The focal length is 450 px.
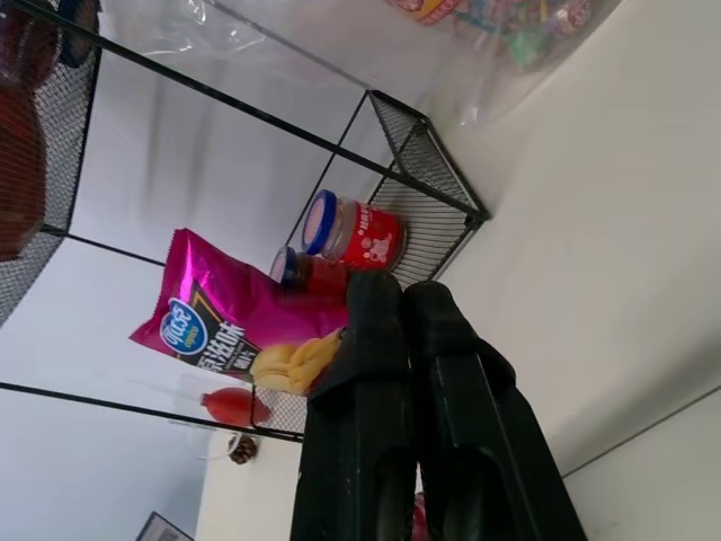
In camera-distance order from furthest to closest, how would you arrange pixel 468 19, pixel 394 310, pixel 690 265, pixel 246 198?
1. pixel 246 198
2. pixel 468 19
3. pixel 690 265
4. pixel 394 310

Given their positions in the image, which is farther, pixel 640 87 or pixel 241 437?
pixel 241 437

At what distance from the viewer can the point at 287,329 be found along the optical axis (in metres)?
0.370

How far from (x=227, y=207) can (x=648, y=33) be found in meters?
0.439

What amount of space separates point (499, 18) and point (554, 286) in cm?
17.1

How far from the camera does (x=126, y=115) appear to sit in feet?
1.499

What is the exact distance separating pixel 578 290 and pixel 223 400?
45.8cm

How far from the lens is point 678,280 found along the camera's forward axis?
17.7 centimetres

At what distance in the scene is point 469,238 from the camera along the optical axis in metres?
0.316

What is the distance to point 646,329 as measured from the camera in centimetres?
18.2

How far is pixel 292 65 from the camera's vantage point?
424mm

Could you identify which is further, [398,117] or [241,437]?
[241,437]

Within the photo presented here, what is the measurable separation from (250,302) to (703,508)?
30.3cm

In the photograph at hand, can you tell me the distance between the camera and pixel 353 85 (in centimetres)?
43.3

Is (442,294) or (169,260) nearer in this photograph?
(442,294)

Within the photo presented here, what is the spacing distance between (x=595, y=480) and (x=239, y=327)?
26.2 cm

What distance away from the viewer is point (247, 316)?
1.176 feet

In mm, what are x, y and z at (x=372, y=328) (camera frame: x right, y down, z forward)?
(3, 10, 75)

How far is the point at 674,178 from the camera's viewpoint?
0.629ft

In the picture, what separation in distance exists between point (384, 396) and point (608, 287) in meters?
0.181

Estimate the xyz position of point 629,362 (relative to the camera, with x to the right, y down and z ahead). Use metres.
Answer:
(0.115, 0.038, 0.184)

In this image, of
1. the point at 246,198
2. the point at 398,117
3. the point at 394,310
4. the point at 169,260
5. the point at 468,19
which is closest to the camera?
the point at 394,310

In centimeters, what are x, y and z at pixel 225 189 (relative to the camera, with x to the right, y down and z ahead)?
(-15.2, -9.5, 52.2)
